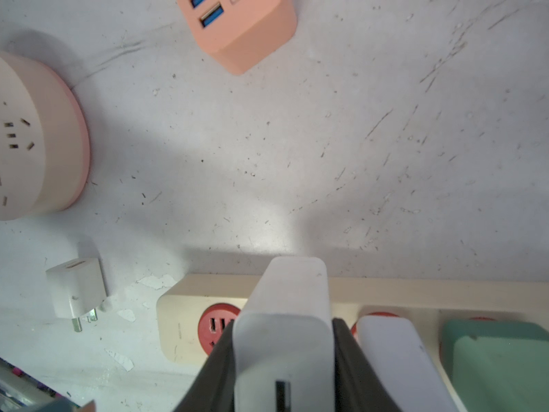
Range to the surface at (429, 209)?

124 millimeters

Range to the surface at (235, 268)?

159 millimeters

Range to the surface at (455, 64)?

108 millimeters

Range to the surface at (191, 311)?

141 millimeters

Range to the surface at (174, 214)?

161 millimeters

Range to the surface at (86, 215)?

180 millimeters

